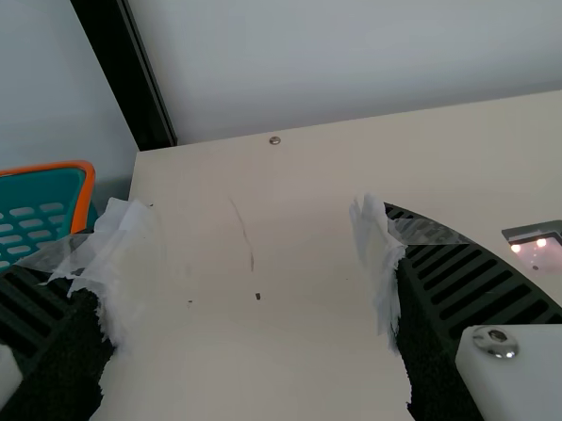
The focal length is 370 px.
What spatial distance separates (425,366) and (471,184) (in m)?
0.349

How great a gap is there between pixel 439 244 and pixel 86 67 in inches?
17.08

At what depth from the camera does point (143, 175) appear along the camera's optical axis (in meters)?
0.415

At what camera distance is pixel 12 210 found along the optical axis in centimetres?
39.0

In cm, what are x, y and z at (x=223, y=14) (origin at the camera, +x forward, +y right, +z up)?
(39.2, -6.1, 21.0)

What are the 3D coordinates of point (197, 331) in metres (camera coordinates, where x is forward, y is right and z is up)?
(0.298, -0.067, -0.098)

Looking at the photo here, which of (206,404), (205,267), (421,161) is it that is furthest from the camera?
(421,161)

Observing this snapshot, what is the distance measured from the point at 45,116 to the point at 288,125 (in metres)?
0.297

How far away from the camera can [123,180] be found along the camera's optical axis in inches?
20.53

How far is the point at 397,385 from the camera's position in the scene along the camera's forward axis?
26.3 cm

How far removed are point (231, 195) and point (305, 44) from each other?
0.653 ft

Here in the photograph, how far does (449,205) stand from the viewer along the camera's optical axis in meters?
0.363

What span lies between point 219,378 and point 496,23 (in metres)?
0.494

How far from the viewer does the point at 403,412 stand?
25.1 cm

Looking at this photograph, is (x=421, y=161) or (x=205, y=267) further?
(x=421, y=161)

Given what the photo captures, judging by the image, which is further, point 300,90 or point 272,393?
point 300,90

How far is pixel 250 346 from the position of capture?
288 millimetres

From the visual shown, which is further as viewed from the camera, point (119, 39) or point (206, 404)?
point (119, 39)

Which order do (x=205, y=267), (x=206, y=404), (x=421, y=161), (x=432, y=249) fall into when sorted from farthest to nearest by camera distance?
(x=421, y=161) → (x=205, y=267) → (x=206, y=404) → (x=432, y=249)

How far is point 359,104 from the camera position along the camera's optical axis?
492mm

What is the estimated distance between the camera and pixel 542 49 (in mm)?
467

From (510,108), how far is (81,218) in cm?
50.1

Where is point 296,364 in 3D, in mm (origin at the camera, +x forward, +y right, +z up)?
(277, 12, -116)
